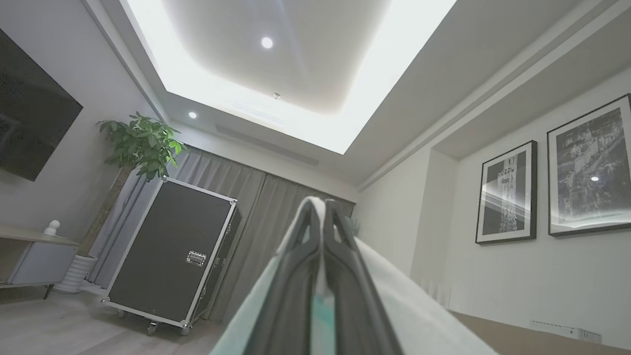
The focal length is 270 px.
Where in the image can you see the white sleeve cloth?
(406, 306)

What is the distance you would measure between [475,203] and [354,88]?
142.0cm

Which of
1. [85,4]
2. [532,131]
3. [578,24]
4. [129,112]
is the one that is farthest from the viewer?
[129,112]

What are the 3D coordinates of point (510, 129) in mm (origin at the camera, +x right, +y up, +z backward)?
(1377, 343, -1836)

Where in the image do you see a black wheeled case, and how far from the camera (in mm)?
(173, 251), 2324 mm

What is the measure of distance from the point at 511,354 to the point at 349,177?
3.06 metres

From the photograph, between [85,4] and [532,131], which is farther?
[85,4]

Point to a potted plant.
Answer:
(141, 143)

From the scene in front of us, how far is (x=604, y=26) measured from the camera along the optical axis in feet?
3.72

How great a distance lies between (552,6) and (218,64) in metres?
2.72

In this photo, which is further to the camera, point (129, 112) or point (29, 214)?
point (129, 112)

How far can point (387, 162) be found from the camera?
3134 mm

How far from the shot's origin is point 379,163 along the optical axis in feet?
11.02

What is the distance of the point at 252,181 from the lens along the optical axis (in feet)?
12.65

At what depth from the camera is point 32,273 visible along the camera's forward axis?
1.85 m

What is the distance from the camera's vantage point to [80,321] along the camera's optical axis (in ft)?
6.29

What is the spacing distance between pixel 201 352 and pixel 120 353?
610 millimetres

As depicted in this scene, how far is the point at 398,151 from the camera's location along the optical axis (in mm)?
3001

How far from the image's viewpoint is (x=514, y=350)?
3.238ft

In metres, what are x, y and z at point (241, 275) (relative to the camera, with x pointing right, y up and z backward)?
(-0.961, -1.273, -3.413)
